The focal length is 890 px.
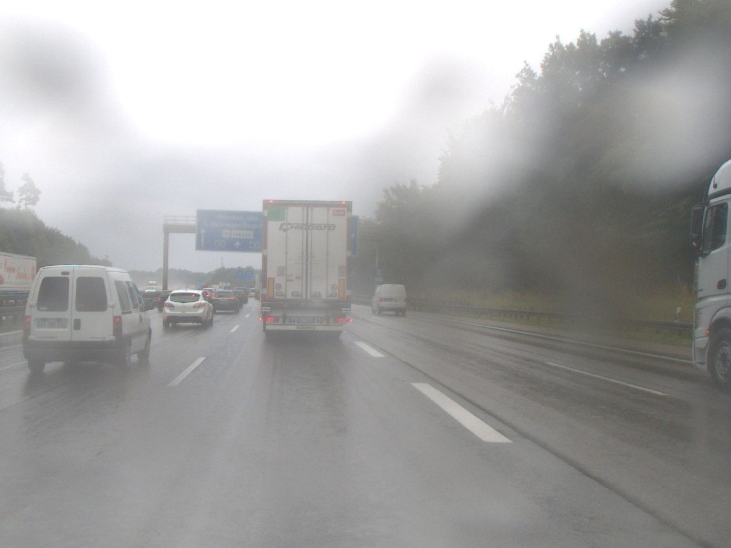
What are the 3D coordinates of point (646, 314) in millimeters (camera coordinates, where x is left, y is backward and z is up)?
(-12378, -40373, -1707)

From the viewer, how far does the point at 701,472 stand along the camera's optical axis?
7.96 metres

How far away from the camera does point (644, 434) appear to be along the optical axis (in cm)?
1001

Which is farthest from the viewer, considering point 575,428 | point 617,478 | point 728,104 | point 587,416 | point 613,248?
point 613,248

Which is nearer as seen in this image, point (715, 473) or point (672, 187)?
point (715, 473)

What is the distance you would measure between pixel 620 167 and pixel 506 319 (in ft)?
37.5

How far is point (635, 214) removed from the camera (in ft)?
227

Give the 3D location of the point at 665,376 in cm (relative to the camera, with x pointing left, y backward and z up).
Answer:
(-566, -1726, -185)

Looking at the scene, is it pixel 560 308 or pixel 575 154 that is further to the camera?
pixel 575 154

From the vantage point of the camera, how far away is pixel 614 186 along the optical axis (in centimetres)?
5740

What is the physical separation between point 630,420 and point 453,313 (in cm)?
6016

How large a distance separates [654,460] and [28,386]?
10.6 m

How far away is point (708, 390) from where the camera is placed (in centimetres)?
1489

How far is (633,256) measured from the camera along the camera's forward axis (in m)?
59.4

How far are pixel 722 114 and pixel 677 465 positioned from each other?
4019cm

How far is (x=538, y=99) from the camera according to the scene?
69175 mm

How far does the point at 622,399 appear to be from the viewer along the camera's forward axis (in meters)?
13.4

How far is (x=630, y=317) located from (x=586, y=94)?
36.4m

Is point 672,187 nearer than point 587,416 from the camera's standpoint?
No

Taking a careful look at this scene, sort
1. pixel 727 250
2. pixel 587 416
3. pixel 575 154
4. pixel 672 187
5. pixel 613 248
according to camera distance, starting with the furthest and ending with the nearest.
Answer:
pixel 575 154 > pixel 613 248 > pixel 672 187 > pixel 727 250 > pixel 587 416

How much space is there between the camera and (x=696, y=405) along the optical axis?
513 inches

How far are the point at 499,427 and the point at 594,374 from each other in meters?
7.71

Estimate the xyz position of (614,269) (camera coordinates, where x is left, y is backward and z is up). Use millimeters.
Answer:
(-16866, -61833, 265)
